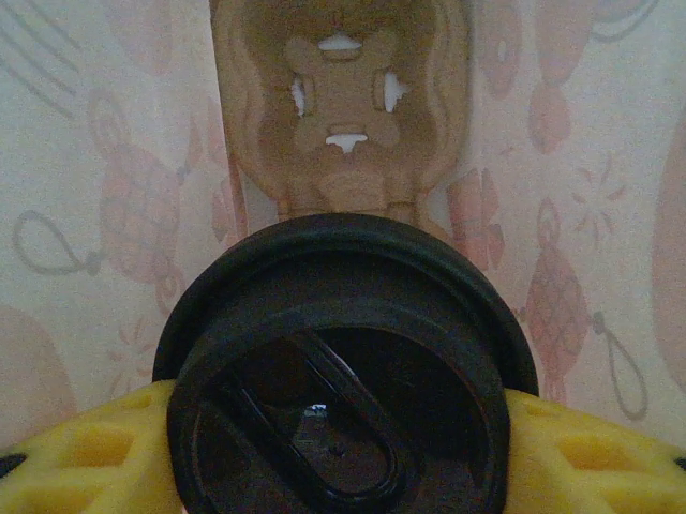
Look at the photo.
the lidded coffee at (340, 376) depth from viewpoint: 7.6 cm
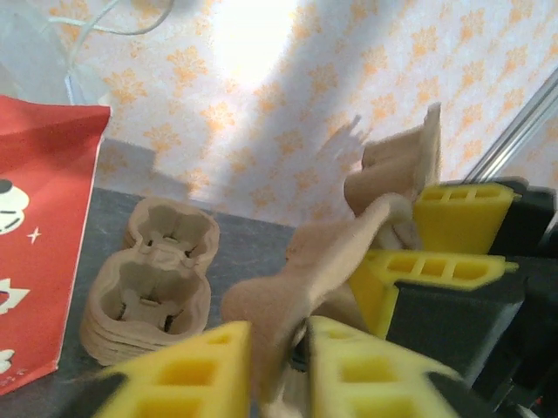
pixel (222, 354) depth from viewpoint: 7.1 cm
